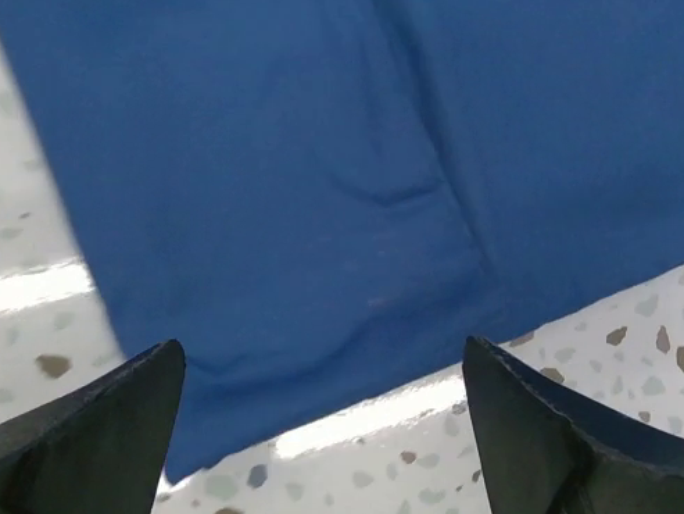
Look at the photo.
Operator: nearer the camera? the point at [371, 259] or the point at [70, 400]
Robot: the point at [70, 400]
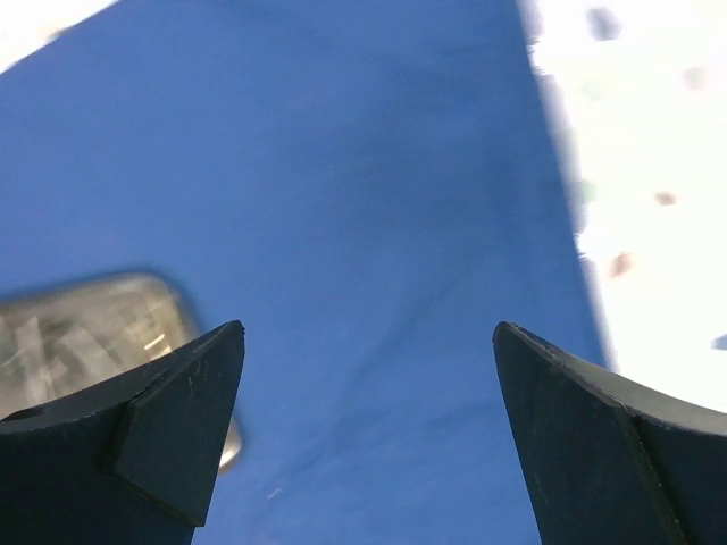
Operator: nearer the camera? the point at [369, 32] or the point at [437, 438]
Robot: the point at [369, 32]
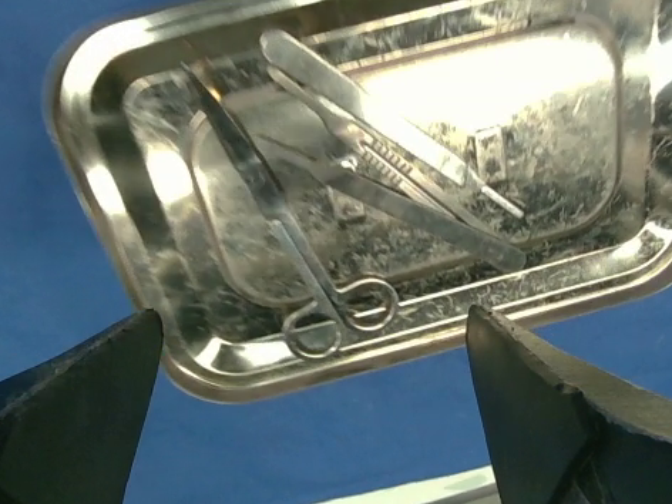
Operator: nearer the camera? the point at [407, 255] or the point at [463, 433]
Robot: the point at [407, 255]
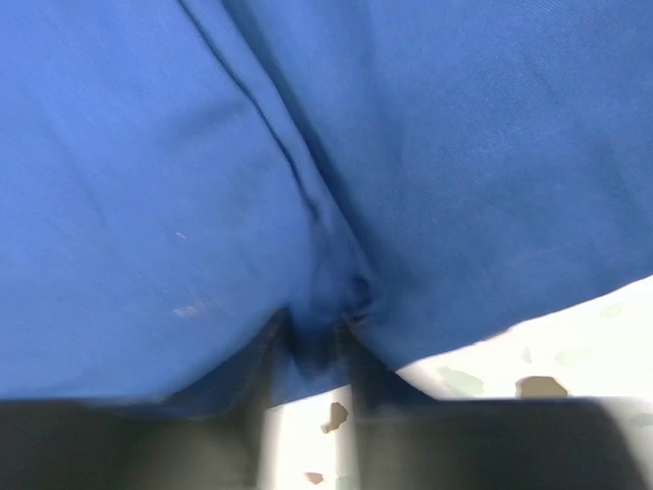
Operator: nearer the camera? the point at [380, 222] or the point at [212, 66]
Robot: the point at [212, 66]
